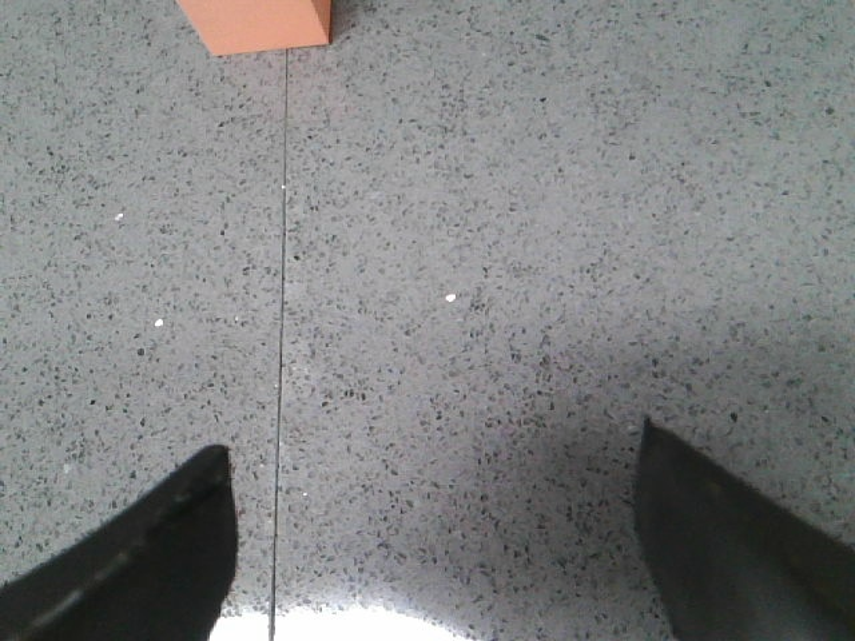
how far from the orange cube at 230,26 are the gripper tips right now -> I'd put it at 27.2 cm.
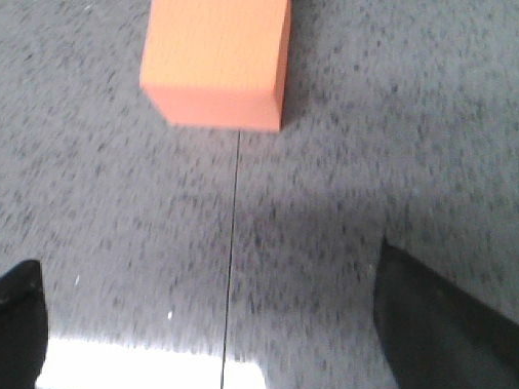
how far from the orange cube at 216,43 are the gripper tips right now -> I'd put it at 12.9 cm.
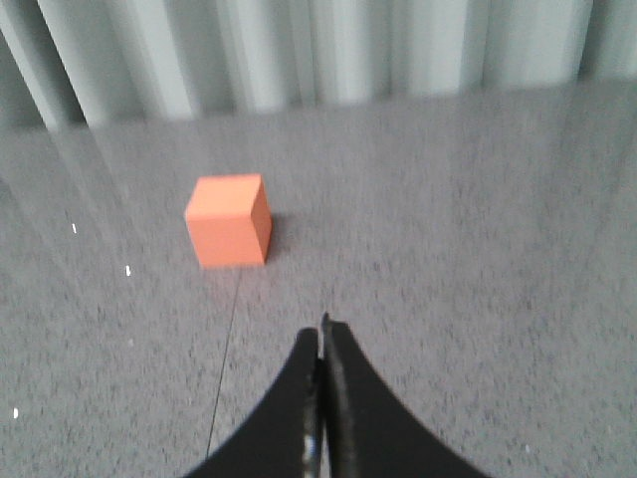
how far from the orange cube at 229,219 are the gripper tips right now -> I'd put it at 31.8 cm.
